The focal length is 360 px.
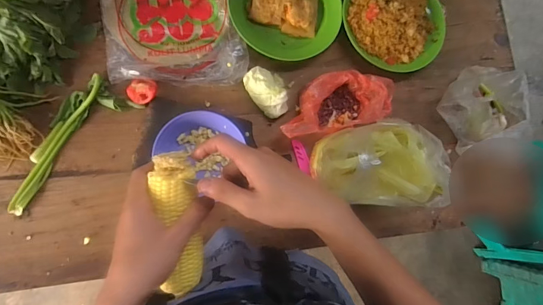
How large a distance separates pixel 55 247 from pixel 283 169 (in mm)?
449

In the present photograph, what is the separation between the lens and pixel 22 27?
545mm

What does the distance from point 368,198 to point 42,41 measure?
22.27 inches

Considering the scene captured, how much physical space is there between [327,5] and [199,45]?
0.272m

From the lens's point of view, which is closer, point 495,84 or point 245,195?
point 245,195

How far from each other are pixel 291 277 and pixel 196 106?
0.364 metres

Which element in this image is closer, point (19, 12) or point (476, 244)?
point (19, 12)

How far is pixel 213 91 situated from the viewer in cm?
66.3

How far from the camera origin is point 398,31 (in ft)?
2.357

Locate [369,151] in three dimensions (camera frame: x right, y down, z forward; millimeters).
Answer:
(121, -1, 445)

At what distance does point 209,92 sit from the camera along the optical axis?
0.661m

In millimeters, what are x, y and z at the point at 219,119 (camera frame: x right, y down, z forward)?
(-88, -56, 606)

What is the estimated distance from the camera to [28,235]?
0.574 meters

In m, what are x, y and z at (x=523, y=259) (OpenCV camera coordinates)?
(1.050, 0.447, 1.497)

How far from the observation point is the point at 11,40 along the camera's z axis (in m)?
0.552

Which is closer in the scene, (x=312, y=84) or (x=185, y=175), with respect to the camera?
(x=185, y=175)

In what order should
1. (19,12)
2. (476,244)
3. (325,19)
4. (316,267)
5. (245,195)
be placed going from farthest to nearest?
(476,244)
(325,19)
(19,12)
(316,267)
(245,195)

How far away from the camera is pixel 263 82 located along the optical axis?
2.065 feet

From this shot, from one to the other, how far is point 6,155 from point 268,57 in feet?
1.530

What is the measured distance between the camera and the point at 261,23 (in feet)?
2.299

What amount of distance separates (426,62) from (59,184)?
72.5 cm

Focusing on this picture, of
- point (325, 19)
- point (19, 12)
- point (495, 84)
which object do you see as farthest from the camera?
point (325, 19)

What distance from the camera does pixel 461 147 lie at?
0.671 meters
